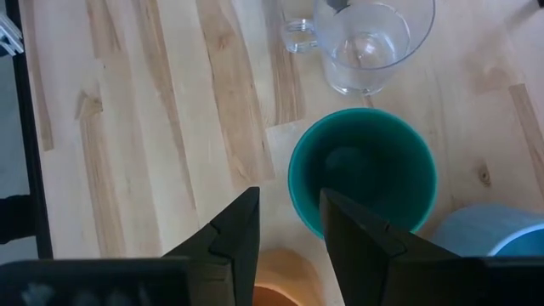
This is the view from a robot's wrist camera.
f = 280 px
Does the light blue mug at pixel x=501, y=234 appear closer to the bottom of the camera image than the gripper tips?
Yes

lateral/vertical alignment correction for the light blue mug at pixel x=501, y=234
Right: 11.8 cm, then down: 4.1 cm

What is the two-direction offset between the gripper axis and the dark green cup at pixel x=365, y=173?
Right: 7.1 cm, then down: 4.7 cm

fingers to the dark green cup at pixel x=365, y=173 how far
14.9 cm

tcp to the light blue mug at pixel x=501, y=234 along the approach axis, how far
3.1 cm

